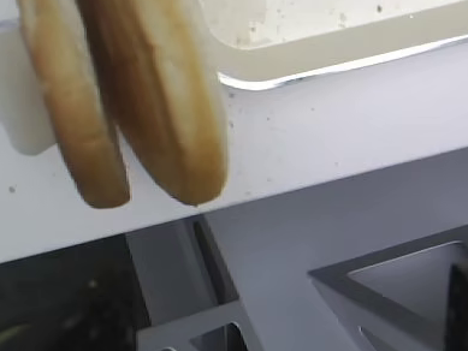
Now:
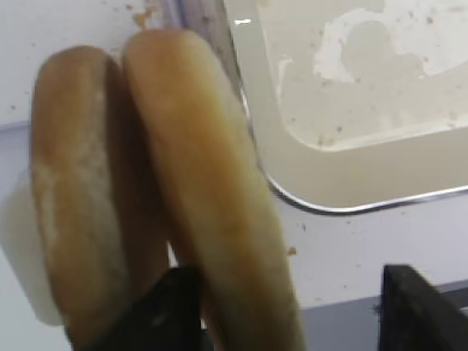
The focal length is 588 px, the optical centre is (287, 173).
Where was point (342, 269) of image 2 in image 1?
[265, 163]
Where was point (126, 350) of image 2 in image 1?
on the gripper
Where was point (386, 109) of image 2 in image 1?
[289, 12]
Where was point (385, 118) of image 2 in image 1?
[289, 19]
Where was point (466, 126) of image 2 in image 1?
[353, 26]
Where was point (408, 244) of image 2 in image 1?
[318, 137]
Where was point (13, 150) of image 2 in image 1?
out of view
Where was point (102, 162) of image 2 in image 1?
out of view
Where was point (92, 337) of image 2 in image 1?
on the gripper
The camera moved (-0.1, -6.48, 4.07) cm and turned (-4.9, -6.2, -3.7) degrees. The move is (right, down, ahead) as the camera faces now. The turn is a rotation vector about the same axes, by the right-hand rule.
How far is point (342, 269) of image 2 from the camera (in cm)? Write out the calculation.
Same point in image 1: (265, 163)
Lens distortion: small
Without the rotation = (265, 163) rotated by (4.9, 6.2, 3.7) degrees = (331, 113)
Disparity in y = 113 − 269 = -156 px
Pixels from centre = 113 − 173 = -60 px
Depth = (focal length × move down − pixels from centre × move ahead) / disparity = (588 × (-6.48) − (-60) × 4.07) / (-156) = (-3810.24 − (-244.2)) / (-156) = -3566.04 / (-156) = 22.9 cm
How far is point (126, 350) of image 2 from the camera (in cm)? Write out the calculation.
Same point in image 1: it moves with the camera, so can't triangulate
Depth by eye ≈ 8.4 cm
